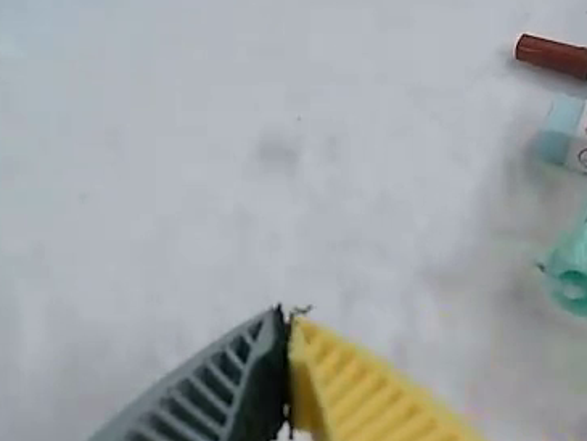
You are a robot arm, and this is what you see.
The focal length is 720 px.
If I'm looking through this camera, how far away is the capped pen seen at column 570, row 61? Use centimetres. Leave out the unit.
24.3
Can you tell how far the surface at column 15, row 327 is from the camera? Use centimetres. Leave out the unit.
22.6
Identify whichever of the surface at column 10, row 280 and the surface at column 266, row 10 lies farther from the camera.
surface at column 266, row 10
